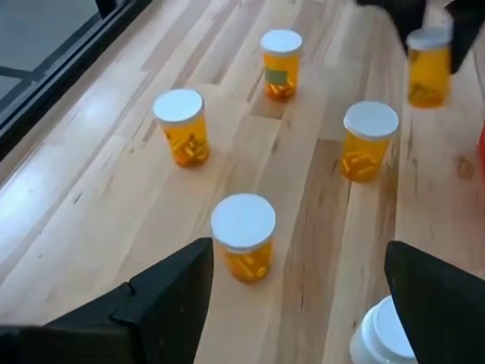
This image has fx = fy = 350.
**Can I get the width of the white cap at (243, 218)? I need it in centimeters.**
4.4cm

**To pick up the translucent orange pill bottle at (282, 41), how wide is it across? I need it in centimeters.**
3.9cm

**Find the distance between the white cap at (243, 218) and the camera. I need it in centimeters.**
24.2cm

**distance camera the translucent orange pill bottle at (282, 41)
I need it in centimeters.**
37.3cm

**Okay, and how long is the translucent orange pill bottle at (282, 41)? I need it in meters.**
0.076m

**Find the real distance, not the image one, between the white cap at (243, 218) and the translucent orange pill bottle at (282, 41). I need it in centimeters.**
22.5cm

